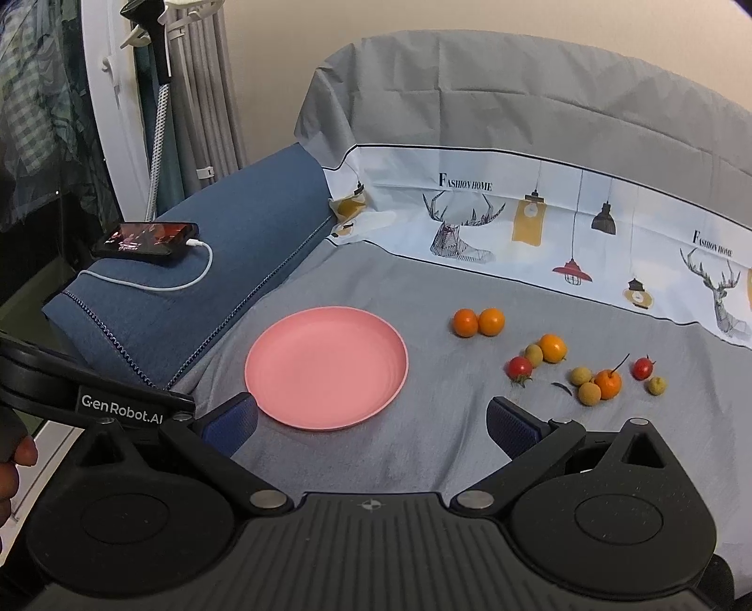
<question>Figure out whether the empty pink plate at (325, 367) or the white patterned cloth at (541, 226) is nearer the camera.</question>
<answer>That's the empty pink plate.</answer>
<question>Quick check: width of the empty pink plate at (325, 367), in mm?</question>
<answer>I'd estimate 201 mm.</answer>
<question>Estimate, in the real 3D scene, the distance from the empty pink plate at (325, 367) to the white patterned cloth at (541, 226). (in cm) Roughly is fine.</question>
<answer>Estimated: 52 cm.</answer>
